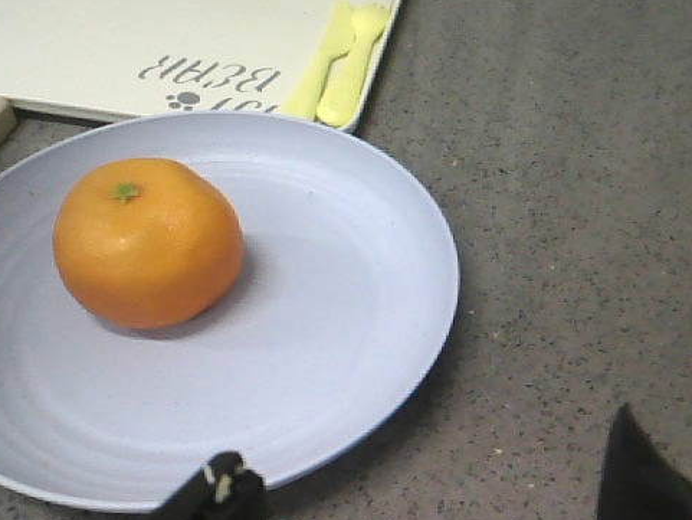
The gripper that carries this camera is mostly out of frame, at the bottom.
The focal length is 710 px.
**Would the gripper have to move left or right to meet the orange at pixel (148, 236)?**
Left, that's it.

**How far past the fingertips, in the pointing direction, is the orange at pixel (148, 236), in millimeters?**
Something like 172 millimeters.

